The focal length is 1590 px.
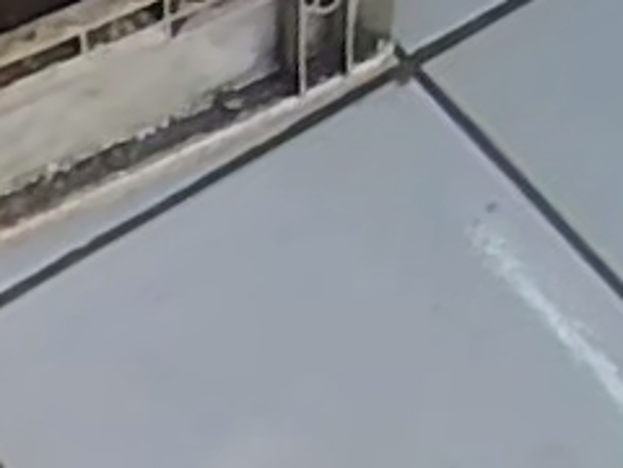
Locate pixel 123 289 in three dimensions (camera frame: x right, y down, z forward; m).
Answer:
(-0.098, 0.029, 0.826)

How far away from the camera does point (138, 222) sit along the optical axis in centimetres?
83.2

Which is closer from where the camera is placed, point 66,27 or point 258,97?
point 66,27

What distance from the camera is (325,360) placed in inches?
30.32

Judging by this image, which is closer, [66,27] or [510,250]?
[66,27]

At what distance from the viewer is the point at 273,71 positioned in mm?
831

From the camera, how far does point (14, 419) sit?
812 millimetres

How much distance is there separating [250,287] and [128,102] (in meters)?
0.11

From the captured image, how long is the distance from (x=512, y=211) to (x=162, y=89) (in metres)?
0.19

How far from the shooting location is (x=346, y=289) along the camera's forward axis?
2.579 feet

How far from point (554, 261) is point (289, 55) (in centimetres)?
17.1

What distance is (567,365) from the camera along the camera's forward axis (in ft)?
2.48

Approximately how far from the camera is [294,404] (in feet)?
2.50

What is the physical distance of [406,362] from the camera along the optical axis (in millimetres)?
761

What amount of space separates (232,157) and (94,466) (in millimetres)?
176

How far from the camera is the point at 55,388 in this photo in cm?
81.3

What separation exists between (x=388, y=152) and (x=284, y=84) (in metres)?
0.07

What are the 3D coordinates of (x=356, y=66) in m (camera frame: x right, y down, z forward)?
(0.024, -0.088, 0.844)

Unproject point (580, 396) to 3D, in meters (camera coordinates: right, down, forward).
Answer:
(0.126, 0.076, 0.750)

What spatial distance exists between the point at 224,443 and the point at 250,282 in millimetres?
86
